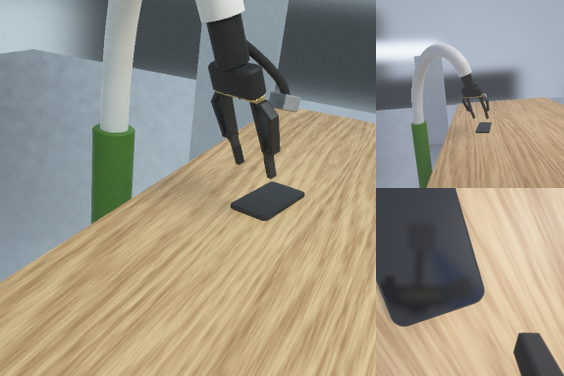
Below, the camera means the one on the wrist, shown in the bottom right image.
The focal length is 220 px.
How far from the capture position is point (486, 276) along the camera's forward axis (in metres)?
0.168

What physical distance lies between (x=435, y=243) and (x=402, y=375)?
10.5cm

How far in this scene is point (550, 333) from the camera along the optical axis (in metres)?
0.188

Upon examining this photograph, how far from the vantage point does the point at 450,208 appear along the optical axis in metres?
0.145

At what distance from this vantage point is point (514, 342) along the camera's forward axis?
18.3 cm

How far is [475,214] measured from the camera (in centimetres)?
15.8

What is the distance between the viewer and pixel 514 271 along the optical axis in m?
0.171

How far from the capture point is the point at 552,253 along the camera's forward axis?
0.175 meters

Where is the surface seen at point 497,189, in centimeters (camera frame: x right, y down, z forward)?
(1.8, -6.3, 15.7)

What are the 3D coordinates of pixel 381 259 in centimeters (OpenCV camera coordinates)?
(-5.8, -1.5, 14.2)

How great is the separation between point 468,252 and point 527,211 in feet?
0.171

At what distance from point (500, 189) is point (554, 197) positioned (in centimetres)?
3.9

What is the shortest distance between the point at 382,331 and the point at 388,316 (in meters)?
0.012

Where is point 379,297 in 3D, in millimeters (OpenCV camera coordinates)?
(-65, 11, 154)

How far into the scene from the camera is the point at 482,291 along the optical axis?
0.161 metres

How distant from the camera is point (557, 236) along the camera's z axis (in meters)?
0.173
